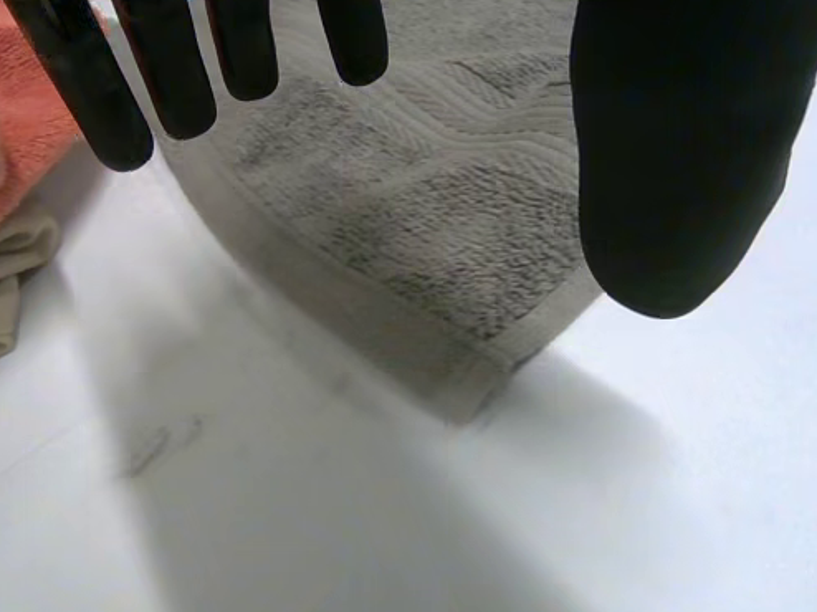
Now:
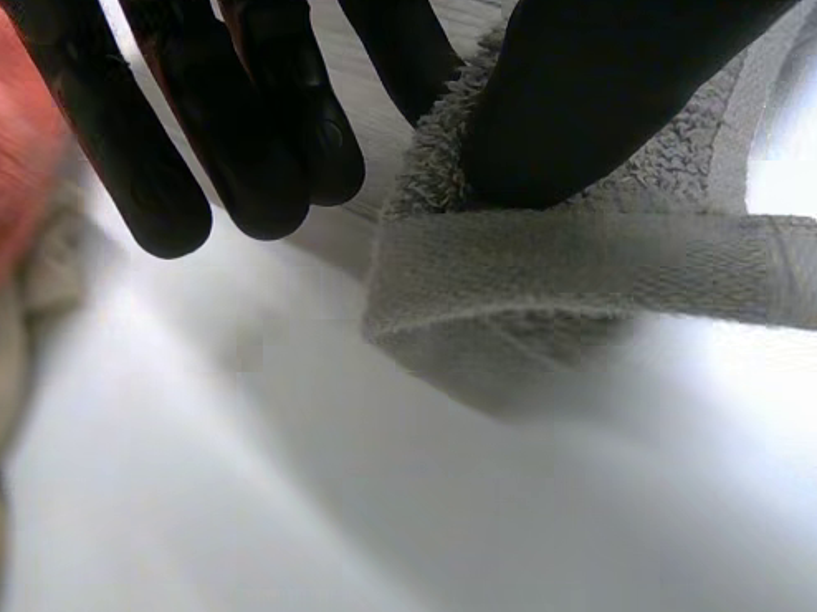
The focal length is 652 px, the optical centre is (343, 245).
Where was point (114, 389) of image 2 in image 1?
out of view
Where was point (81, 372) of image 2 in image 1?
out of view
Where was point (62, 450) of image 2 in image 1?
out of view
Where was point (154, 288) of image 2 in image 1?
[81, 351]
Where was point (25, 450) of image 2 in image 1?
out of view
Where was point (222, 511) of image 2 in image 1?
out of view
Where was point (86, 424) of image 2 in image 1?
out of view
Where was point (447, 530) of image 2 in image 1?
out of view
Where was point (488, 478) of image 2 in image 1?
out of view
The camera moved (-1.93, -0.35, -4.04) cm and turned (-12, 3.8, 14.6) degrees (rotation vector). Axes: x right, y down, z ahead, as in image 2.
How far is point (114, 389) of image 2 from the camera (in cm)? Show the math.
In image 1: out of view, so can't triangulate
Depth ≈ 22.9 cm
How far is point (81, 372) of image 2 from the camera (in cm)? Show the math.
In image 1: out of view, so can't triangulate
Depth ≈ 23.8 cm
